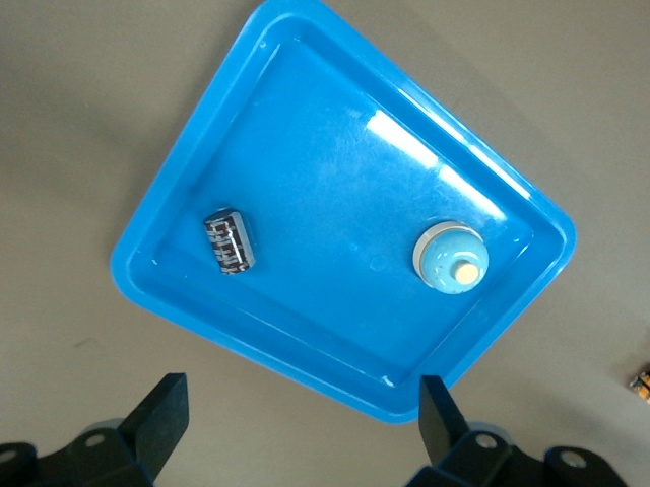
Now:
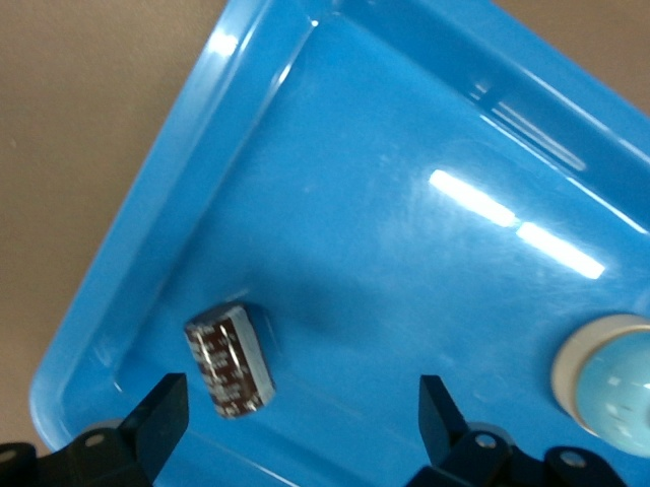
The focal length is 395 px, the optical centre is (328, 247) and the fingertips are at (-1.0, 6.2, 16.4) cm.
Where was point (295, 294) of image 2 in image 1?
[267, 206]
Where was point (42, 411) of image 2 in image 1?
[116, 272]
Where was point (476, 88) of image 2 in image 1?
[371, 88]
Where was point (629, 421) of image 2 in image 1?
[442, 273]
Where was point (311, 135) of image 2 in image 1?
[278, 109]
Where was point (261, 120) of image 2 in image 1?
[250, 98]
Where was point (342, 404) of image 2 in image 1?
[294, 271]
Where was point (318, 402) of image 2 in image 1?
[279, 270]
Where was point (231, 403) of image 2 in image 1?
[232, 265]
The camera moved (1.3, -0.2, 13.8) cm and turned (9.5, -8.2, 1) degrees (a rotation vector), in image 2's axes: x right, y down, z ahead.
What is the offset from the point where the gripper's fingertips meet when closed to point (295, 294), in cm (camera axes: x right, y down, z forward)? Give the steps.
Match in image 1: (267, 206)
Lens distortion: small
With the camera's turn undone = (267, 206) rotated by (-9.5, 8.2, -1) degrees = (324, 272)
Disparity in x = 324 − 295 = 29 px
Pixels from centre = 324 − 328 = -4 px
Depth = (focal length × move right − pixels from centre × move ahead) ÷ disparity = (395 × 1.3 − (-4) × 13.8) ÷ 29 = (513.5 − (-55.2)) ÷ 29 = 568.7 ÷ 29 = 19.6 cm
Right of the camera = (x − centre x) × depth ÷ focal length = (295 − 328) × 19.6 ÷ 395 = -1.6 cm
Down from the camera = (y − centre y) × depth ÷ focal length = (294 − 247) × 19.6 ÷ 395 = 2.3 cm
From the fingertips = (right, down, depth) − fingertips = (-1.6, 2.3, 19.6) − (-1.0, 6.2, 16.4) = (-0.6, -3.9, 3.2) cm
Between the fingers? no
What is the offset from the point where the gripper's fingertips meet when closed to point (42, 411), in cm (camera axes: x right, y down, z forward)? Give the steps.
Match in image 1: (116, 272)
Lens distortion: small
With the camera's turn undone = (116, 272) rotated by (-9.5, 8.2, -1) degrees = (181, 339)
Disparity in x = 181 − 42 = 139 px
Pixels from centre = 181 − 328 = -147 px
Depth = (focal length × move right − pixels from centre × move ahead) ÷ disparity = (395 × 1.3 − (-147) × 13.8) ÷ 139 = (513.5 − (-2028.6)) ÷ 139 = 2542.1 ÷ 139 = 18.3 cm
Right of the camera ≈ -13.4 cm
Down from the camera ≈ 7.7 cm
From the fingertips = (right, down, depth) − fingertips = (-13.4, 7.7, 18.3) − (-1.0, 6.2, 16.4) = (-12.4, 1.5, 1.9) cm
Between the fingers? no
